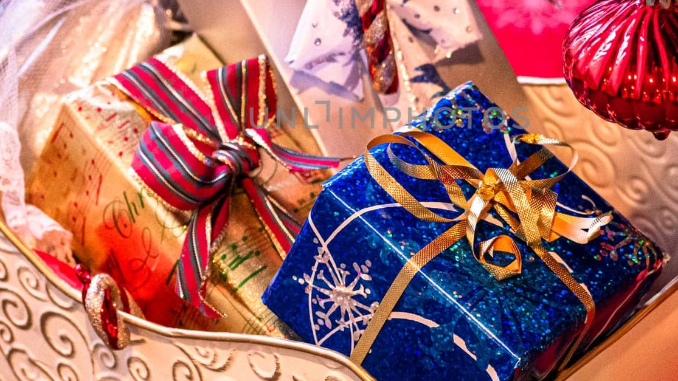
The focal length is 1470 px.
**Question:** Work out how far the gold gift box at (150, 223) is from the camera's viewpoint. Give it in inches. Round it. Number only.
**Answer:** 31

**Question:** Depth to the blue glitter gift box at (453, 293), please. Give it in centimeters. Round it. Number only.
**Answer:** 68

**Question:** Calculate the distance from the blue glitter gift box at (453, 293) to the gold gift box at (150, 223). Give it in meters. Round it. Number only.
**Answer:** 0.20

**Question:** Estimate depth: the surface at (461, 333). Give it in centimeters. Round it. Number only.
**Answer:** 68

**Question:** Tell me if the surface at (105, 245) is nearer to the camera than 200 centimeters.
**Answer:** yes

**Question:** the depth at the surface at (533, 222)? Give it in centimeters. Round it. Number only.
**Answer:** 71

